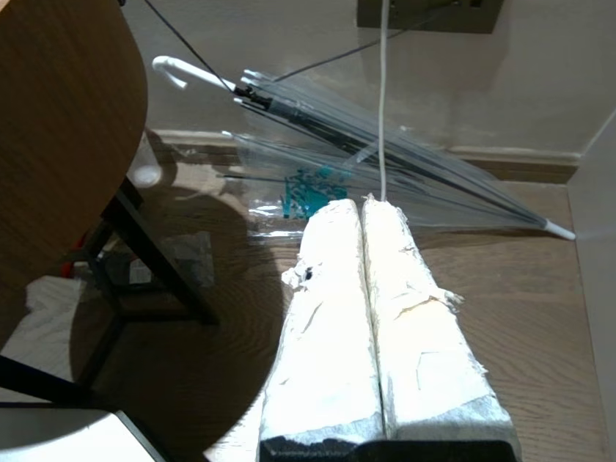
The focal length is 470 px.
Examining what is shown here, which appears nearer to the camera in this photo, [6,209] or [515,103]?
[6,209]

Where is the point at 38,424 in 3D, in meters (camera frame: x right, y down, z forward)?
(-0.256, 0.184, 0.447)

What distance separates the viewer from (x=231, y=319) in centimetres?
74.9

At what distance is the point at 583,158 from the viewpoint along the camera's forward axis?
770 mm

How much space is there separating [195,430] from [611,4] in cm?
77.3

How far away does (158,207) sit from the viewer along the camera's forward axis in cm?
84.3

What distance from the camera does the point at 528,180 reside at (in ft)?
2.73

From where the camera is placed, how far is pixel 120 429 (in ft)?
1.46

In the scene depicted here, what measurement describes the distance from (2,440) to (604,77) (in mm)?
829

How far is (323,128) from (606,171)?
1.404 ft

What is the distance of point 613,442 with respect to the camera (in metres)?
0.61

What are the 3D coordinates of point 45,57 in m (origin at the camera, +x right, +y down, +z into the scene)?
(-0.149, -0.099, 0.273)

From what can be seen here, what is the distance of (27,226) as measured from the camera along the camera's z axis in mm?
304

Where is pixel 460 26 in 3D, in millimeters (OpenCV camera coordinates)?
(192, -256, 592)

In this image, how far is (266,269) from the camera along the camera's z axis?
2.557 ft

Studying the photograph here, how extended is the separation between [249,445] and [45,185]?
508mm

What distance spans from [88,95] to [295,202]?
497 millimetres

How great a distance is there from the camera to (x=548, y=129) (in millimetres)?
741

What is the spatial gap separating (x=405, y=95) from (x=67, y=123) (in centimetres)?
52.7

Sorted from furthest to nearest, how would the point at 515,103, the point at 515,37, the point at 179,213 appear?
the point at 179,213 > the point at 515,103 > the point at 515,37

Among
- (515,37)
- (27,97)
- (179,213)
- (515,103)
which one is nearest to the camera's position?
(27,97)

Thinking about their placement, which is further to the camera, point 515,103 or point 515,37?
point 515,103

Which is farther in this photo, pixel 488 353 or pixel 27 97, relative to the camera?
pixel 488 353
